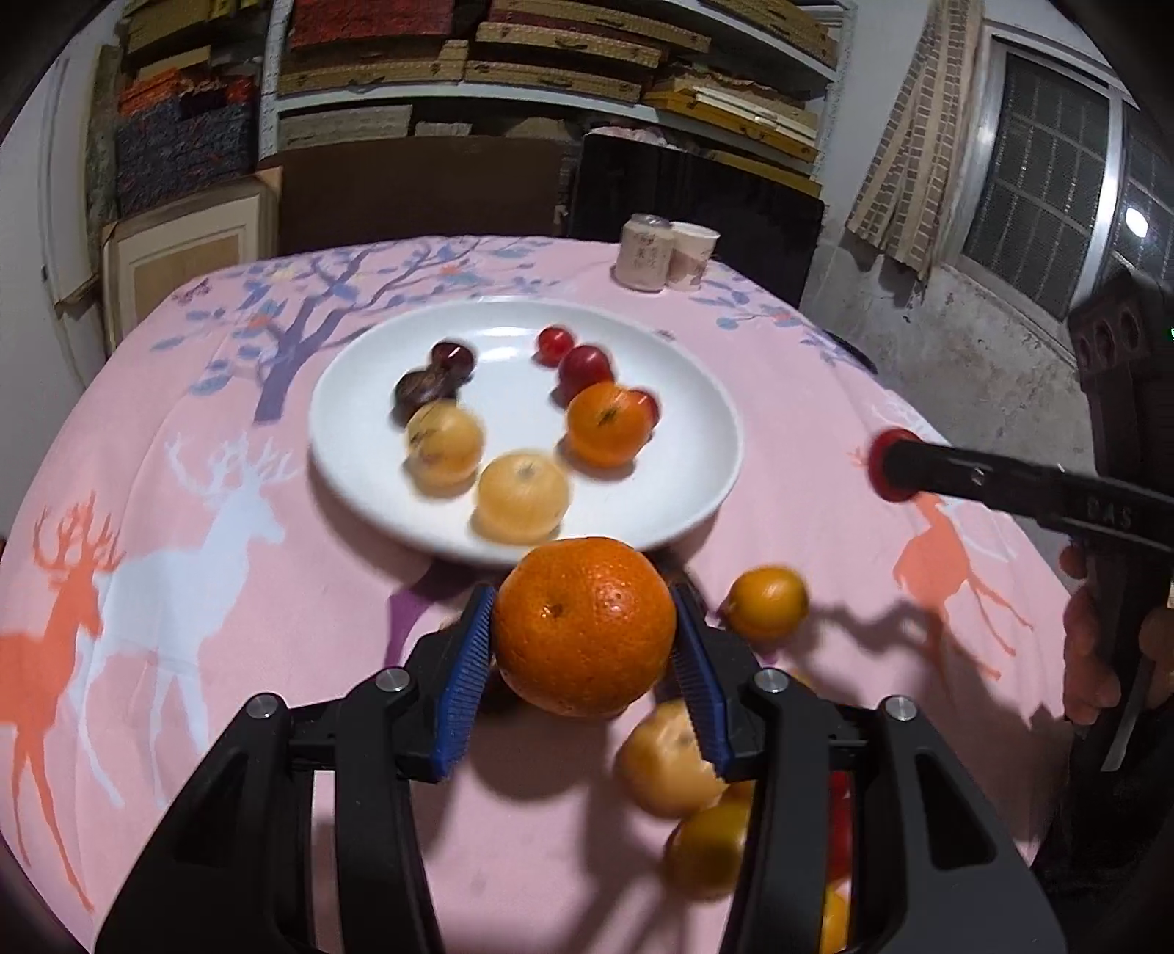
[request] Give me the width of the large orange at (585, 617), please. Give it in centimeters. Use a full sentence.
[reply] The real width of the large orange at (585, 617) is roughly 4.4 cm.
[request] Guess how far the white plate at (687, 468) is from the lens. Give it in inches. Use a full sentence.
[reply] Relative to the camera, the white plate at (687, 468) sits at a depth of 10.3 in.
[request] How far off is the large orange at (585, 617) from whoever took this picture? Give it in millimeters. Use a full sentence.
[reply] From where the picture was taken, the large orange at (585, 617) is about 96 mm away.
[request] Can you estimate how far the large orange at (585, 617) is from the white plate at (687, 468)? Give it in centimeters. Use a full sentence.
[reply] Measured in 3D, the distance from the white plate at (687, 468) to the large orange at (585, 617) is 18.2 cm.
